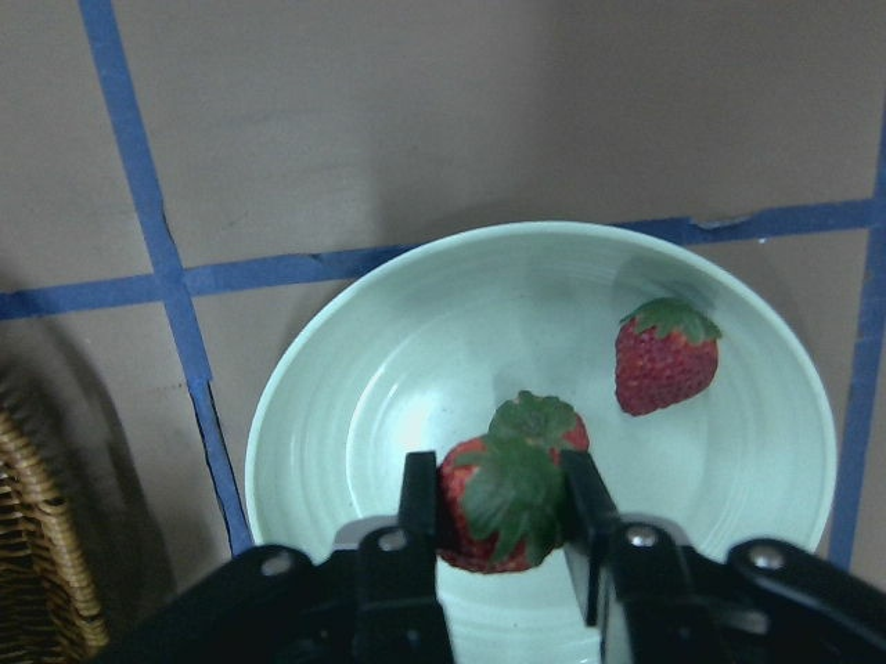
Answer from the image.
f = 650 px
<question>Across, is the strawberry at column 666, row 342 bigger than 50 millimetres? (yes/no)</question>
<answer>No.</answer>
